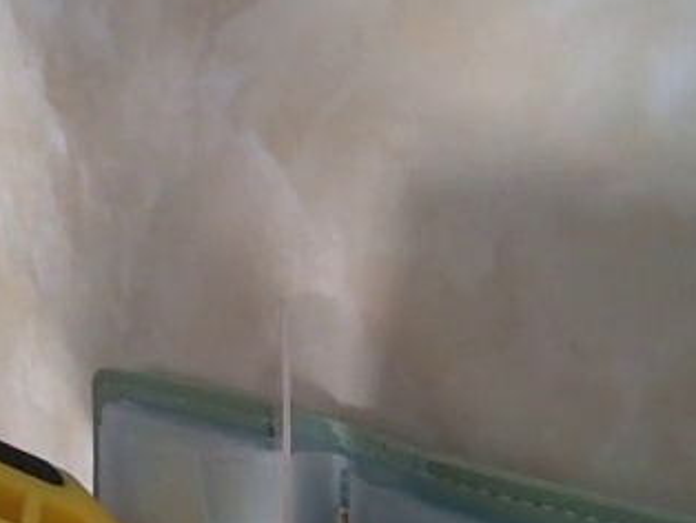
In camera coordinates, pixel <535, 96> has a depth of 0.118 m.
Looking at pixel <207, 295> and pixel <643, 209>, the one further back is pixel <207, 295>.
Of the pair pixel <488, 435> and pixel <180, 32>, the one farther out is pixel <180, 32>.
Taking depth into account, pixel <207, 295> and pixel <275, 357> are 0.025 m apart.
